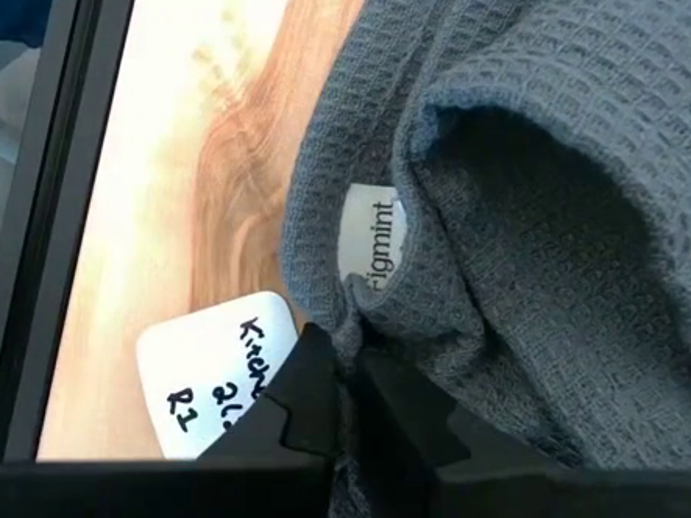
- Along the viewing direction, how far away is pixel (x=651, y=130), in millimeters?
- ~86 millimeters
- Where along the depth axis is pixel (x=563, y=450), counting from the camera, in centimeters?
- ~10 centimeters
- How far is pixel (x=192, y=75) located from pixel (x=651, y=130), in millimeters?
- ~81 millimeters
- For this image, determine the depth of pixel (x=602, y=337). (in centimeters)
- ~10 centimeters
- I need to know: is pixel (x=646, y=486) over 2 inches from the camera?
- No
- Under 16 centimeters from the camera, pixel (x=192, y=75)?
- Yes
